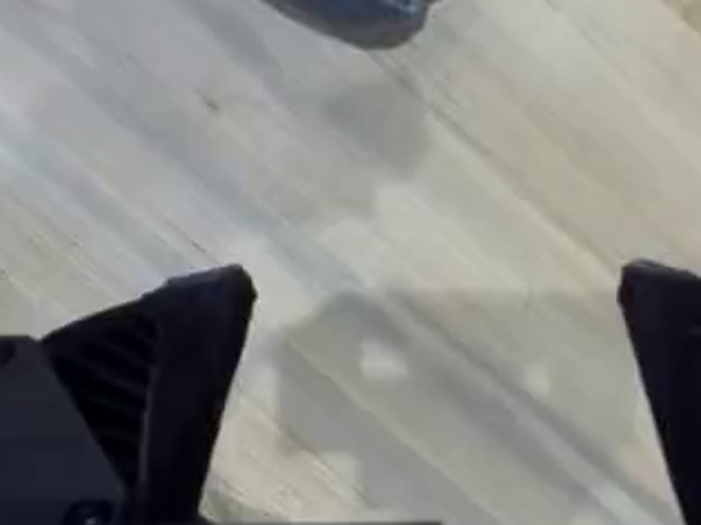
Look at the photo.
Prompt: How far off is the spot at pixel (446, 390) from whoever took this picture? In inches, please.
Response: Its depth is about 17.5in.

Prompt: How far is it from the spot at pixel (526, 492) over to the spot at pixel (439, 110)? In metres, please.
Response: That's roughly 0.216m.

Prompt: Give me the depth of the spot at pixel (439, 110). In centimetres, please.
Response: About 44.2cm from the camera.

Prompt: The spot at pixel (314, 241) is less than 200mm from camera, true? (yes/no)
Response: no

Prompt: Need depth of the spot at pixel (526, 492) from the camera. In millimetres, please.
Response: It's roughly 447mm from the lens.

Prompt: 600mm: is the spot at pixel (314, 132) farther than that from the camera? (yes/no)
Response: no

